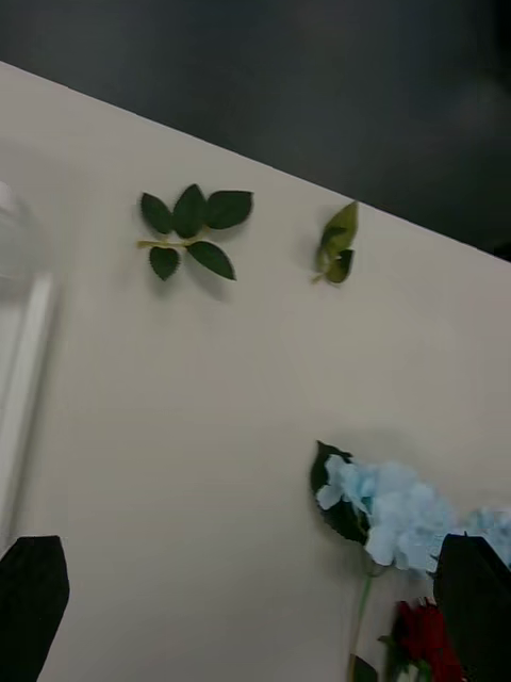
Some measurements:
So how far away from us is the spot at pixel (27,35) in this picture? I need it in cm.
Estimated at 112cm.

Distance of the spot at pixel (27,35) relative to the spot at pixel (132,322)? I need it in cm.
They're about 121cm apart.

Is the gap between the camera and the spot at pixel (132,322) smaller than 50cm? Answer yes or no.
Yes

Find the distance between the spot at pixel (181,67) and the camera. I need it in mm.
1308mm from the camera.

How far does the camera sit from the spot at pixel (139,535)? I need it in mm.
I'd estimate 355mm.

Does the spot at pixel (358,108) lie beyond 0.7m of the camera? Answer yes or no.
Yes

